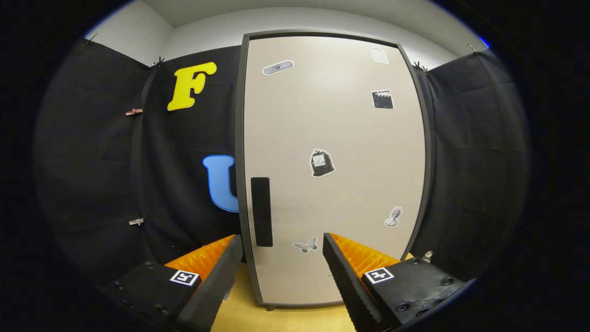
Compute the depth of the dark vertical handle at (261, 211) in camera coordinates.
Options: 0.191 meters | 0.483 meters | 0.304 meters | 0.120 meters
0.304 meters
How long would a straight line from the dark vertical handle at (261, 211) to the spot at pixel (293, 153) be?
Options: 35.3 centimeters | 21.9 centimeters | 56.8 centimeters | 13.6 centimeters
13.6 centimeters
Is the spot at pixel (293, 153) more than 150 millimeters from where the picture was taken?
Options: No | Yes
Yes
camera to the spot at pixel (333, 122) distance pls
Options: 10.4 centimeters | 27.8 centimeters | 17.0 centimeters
27.8 centimeters
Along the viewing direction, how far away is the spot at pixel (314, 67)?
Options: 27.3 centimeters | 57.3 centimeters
27.3 centimeters
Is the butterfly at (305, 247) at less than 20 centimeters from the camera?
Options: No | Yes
No
